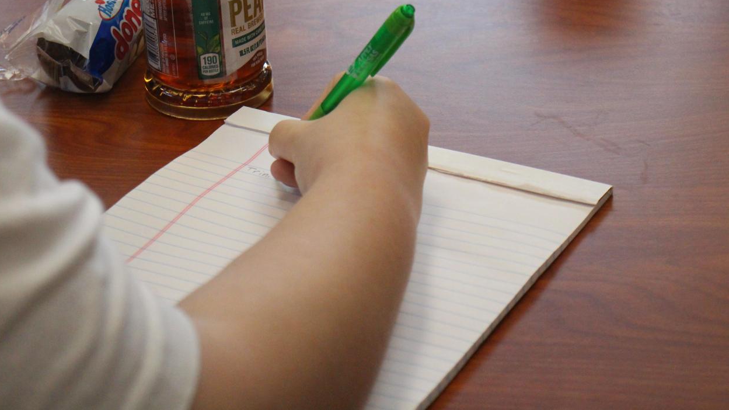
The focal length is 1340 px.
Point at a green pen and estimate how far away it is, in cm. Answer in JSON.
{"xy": [370, 58], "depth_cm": 69.2}
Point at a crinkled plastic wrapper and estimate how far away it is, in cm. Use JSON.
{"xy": [74, 33], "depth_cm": 77.7}
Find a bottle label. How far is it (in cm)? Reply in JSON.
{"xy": [226, 9], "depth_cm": 73.6}
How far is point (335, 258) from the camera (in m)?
0.590
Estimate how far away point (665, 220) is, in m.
0.668
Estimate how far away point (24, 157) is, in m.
0.494
